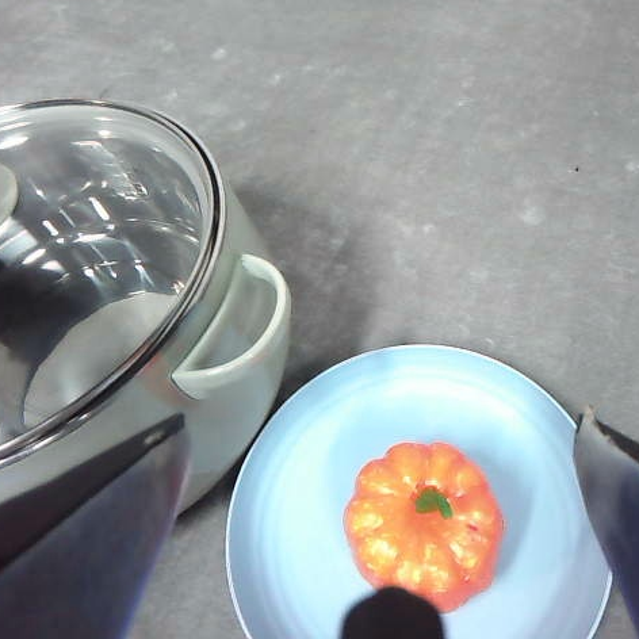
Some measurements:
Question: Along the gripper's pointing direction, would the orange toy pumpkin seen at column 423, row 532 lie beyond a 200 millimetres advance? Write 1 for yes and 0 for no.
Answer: 0

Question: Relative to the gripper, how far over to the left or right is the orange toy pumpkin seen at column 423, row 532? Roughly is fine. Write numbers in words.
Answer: Nineteen millimetres to the right.

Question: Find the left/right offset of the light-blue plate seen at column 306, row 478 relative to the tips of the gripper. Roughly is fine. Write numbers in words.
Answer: Forty-four millimetres to the left.

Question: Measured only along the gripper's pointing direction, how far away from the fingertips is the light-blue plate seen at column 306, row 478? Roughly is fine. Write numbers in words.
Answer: One hundred eighty-five millimetres.

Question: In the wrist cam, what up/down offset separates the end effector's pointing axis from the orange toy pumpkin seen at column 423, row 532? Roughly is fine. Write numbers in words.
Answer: One hundred twenty-four millimetres down.

